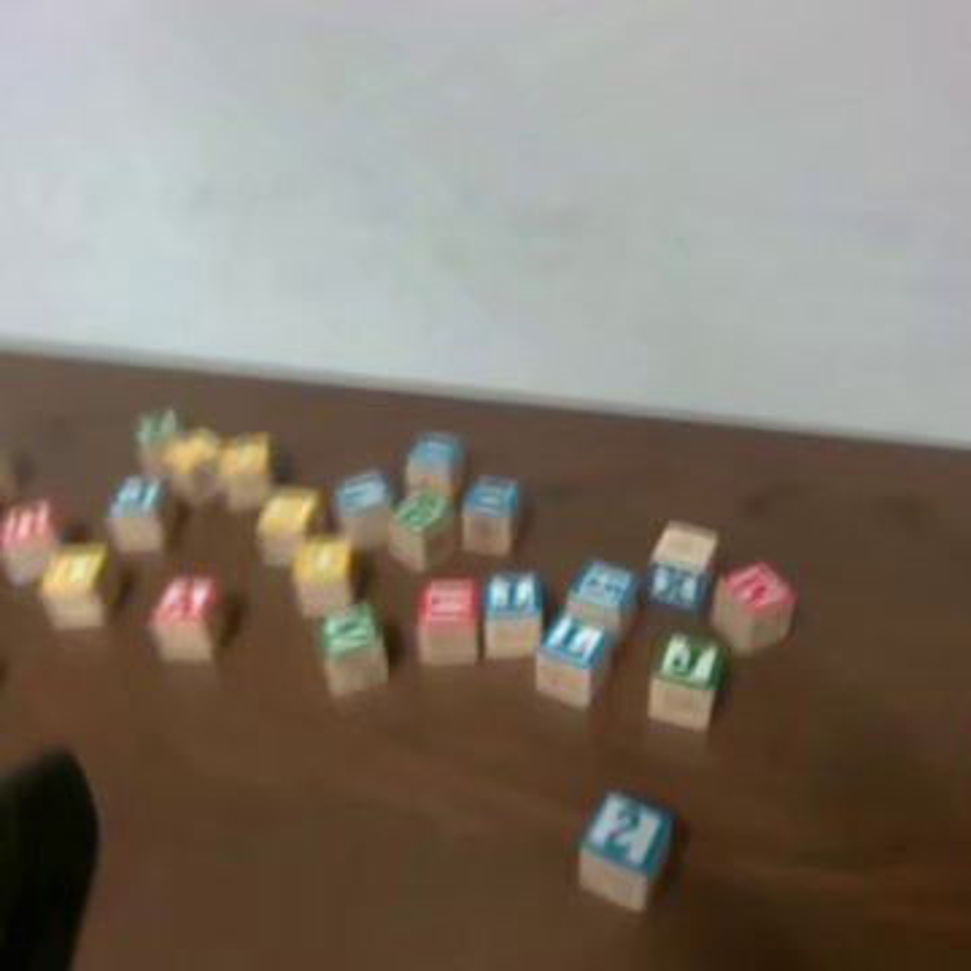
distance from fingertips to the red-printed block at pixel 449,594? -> 37.5 centimeters
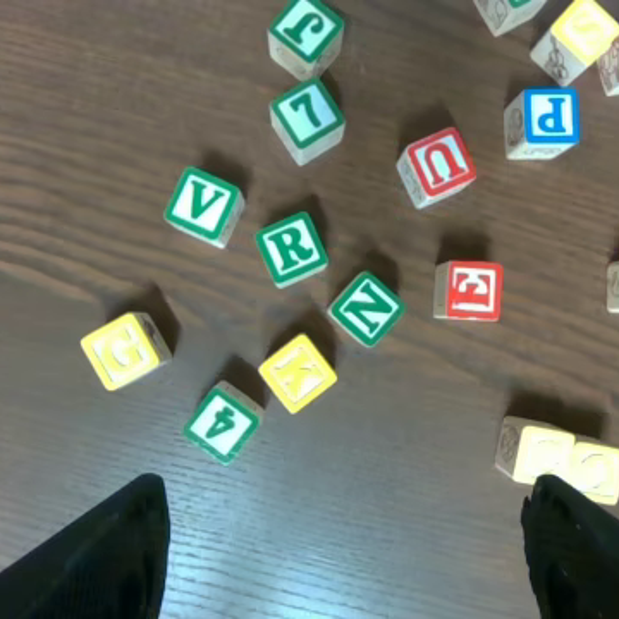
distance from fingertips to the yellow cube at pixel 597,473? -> 24.9 centimeters
